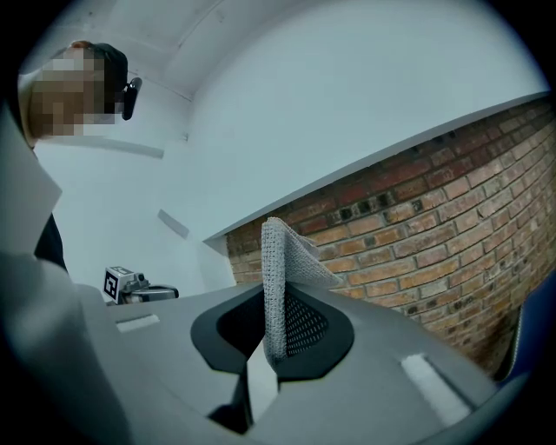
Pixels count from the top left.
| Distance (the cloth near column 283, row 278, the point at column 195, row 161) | 40.7 in |
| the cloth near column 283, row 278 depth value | 3.3 in |
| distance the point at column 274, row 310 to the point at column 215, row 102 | 46.0 in |
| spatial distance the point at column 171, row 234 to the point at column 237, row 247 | 17.1 in |
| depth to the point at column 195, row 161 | 31.4 in |
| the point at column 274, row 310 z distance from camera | 3.1 in |
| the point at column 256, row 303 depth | 3.0 in |
